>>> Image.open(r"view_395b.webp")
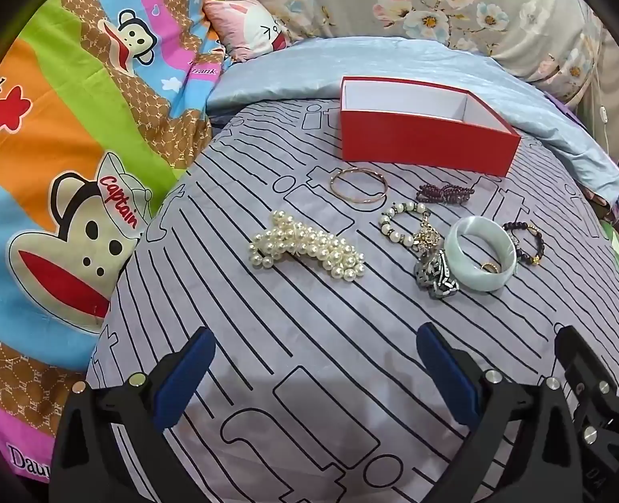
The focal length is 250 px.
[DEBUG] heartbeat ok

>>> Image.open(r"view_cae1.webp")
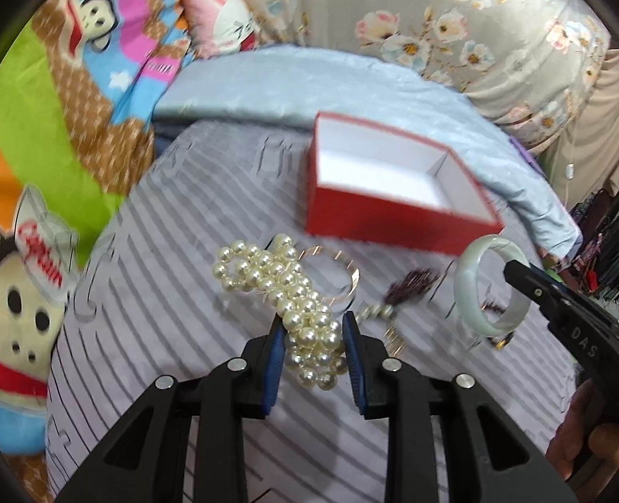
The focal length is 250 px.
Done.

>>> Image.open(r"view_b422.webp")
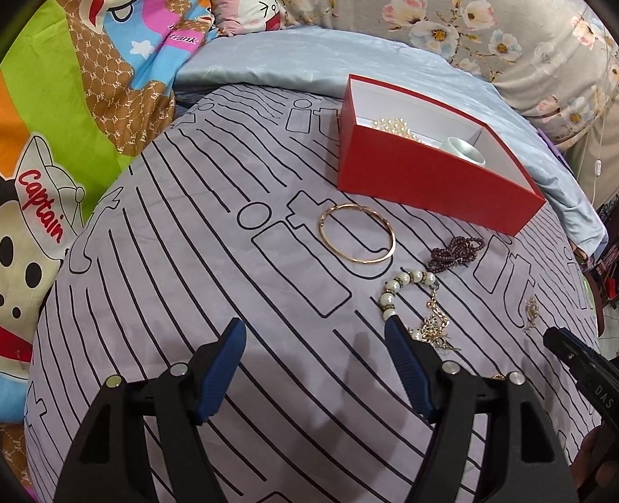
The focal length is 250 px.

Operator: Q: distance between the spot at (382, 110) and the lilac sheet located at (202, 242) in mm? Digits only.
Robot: 299
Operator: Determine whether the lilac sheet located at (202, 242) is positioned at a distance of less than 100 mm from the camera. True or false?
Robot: false
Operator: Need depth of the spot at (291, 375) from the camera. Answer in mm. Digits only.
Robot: 128
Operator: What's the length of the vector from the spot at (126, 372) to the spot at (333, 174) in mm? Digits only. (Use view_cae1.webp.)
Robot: 325
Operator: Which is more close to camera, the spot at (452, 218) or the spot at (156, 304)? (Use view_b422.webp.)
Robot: spot at (156, 304)
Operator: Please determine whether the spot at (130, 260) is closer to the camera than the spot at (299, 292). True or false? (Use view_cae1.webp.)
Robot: false
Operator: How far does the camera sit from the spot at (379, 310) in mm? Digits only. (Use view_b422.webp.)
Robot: 157
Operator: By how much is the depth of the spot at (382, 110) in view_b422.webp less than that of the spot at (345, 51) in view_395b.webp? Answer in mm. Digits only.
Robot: 351
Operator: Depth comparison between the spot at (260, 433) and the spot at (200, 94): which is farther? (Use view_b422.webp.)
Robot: spot at (200, 94)
